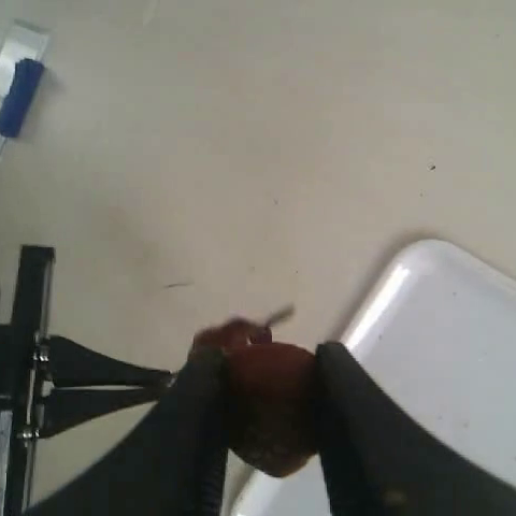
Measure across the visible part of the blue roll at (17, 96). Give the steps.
True size ≈ 16.3 cm
Endpoints: (3, 134), (33, 59)
Size in pixels = sqrt((33 - 3)^2 + (134 - 59)^2) = 81 px
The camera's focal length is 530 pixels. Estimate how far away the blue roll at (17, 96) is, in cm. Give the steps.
Depth = focal length * true size / size in pixels = 530 * 16.3 / 81 = 106.7 cm
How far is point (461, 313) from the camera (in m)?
0.310
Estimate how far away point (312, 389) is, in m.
0.105
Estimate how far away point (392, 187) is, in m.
0.377
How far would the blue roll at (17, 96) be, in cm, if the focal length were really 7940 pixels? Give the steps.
Depth = focal length * true size / size in pixels = 7940 * 16.3 / 81 = 1597.8 cm
